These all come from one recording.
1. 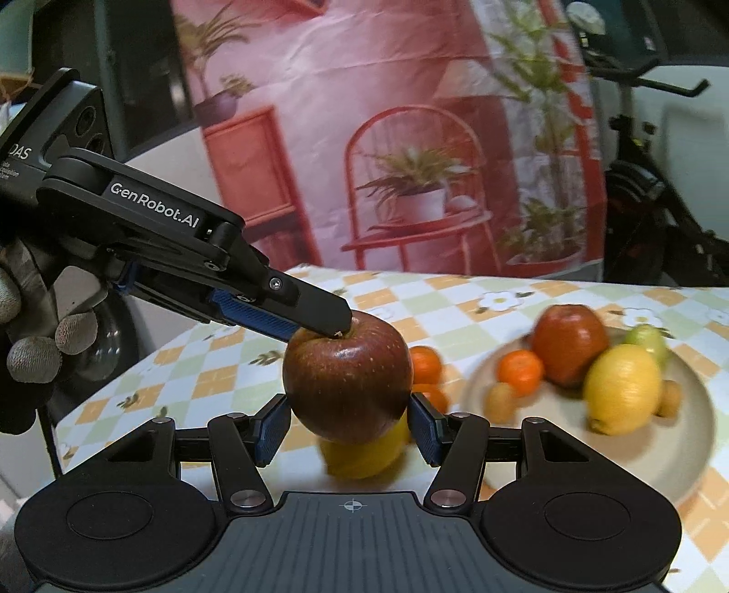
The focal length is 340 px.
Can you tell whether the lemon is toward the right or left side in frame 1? Right
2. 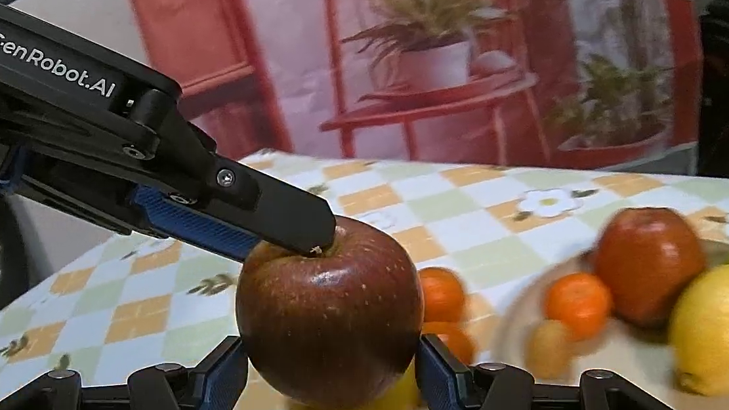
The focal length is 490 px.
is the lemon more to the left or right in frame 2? Right
